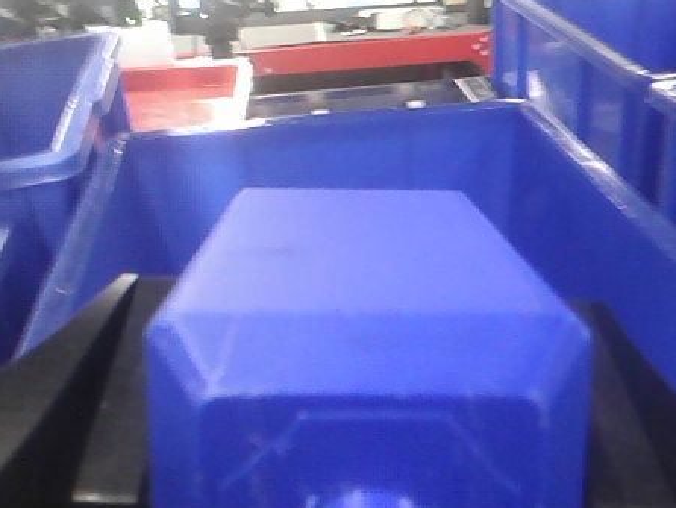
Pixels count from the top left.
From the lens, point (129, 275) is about 12.2 cm away.
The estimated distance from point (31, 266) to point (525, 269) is 47.8 cm.
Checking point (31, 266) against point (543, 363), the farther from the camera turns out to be point (31, 266).
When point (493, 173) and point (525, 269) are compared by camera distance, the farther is point (493, 173).
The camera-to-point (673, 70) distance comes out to 111.5 cm.
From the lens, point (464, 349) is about 7.6 cm away.
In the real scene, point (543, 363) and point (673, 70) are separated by 118.4 cm, point to point.
